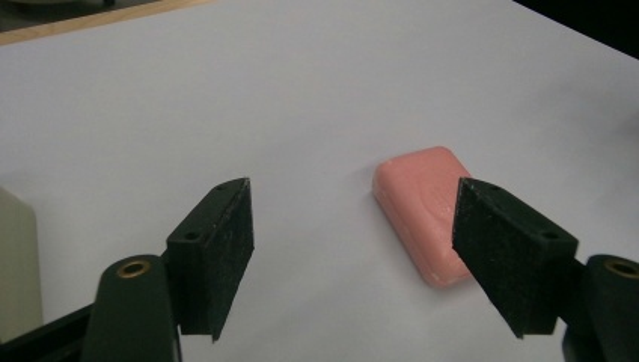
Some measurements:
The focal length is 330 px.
**Which has the larger distance to the camera, pixel x=461, y=202 or pixel x=204, y=172?**
Pixel x=204, y=172.

**Tell me: pixel x=293, y=53 or pixel x=223, y=127, which is nearer the camera?**
Pixel x=223, y=127.

**Pixel x=294, y=178 or pixel x=457, y=239: which one is nearer the camera?**
Pixel x=457, y=239.

**Give the 3D distance separating pixel x=461, y=202 and pixel x=294, y=178. Round it.**
5 inches.

**Let me check the distance from pixel x=223, y=127 to pixel x=457, y=239. Round it.**
7 inches.

**How far does the camera sit from pixel x=472, y=32? Round it.**
14 inches.

